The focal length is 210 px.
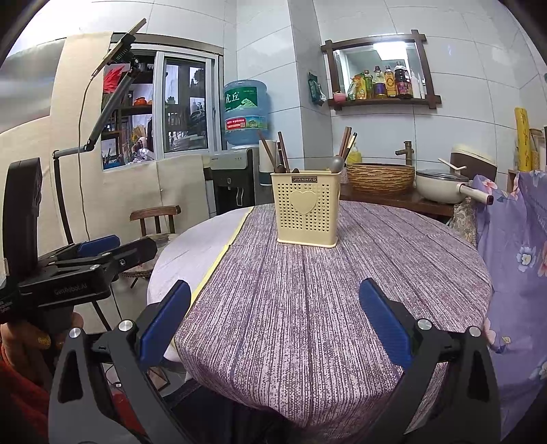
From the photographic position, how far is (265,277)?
33.7cm

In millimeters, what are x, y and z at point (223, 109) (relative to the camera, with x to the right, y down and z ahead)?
(-335, -735, 1223)

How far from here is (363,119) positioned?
118.7 cm

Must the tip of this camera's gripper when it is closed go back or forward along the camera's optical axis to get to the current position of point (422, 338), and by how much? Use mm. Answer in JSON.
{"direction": "back", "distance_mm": 75}

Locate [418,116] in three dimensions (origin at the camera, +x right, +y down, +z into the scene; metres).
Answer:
(0.886, -0.640, 0.949)

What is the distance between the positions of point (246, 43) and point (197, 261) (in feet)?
4.997

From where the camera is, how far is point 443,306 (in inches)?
7.96

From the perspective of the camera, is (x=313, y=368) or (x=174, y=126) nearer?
(x=313, y=368)

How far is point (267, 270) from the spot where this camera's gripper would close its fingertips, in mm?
236

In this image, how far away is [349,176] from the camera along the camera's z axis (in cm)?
101.9

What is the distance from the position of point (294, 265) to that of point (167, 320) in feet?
1.018

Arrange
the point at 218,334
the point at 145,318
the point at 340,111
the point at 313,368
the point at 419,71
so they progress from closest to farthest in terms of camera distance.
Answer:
the point at 145,318
the point at 313,368
the point at 218,334
the point at 419,71
the point at 340,111

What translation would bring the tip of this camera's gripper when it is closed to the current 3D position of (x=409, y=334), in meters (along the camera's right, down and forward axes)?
(0.051, 0.008, -0.069)

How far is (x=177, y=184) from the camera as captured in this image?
107.0 cm

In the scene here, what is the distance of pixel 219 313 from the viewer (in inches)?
9.97

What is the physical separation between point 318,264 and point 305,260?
2.9 cm

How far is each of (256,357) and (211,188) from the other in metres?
1.178

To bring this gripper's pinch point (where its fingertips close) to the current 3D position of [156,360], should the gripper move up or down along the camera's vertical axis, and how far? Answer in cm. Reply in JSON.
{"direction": "down", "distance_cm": 1.9}

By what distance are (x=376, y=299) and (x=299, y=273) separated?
0.261 metres

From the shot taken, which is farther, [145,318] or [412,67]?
[412,67]

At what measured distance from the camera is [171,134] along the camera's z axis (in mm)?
1062

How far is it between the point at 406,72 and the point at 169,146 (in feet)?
4.847

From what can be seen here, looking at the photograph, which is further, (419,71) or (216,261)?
(419,71)

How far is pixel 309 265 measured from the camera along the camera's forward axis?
14.39 inches

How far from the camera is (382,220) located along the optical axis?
570mm

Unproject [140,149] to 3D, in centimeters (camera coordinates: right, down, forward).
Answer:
(-79.0, -41.9, 100.9)

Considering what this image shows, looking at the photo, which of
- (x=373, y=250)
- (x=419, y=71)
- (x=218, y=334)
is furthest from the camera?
(x=419, y=71)
